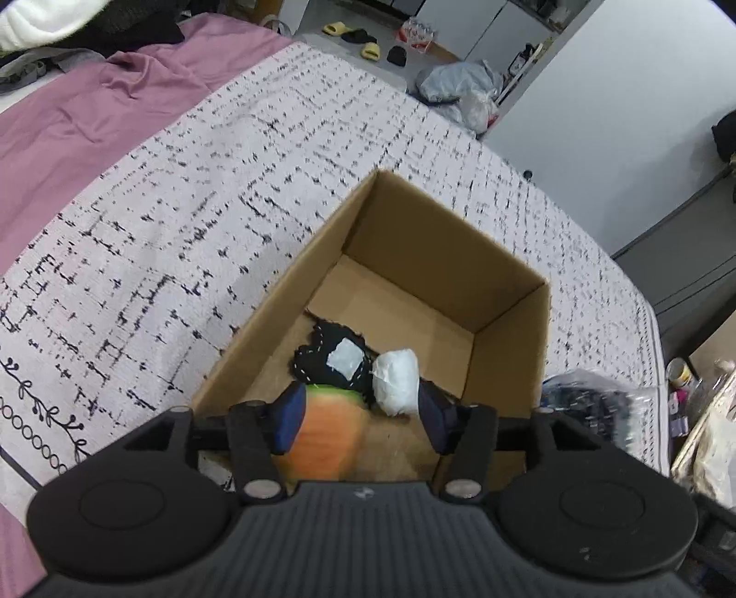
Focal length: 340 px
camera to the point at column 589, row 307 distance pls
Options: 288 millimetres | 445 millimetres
445 millimetres
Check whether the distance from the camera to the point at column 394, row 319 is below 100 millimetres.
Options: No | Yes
No
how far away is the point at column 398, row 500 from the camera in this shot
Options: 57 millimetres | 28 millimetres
57 millimetres
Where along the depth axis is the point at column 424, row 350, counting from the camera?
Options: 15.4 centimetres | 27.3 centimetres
27.3 centimetres
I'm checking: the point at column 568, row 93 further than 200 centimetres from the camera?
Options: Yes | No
No
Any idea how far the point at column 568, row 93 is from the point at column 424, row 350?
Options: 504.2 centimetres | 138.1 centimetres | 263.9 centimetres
138.1 centimetres
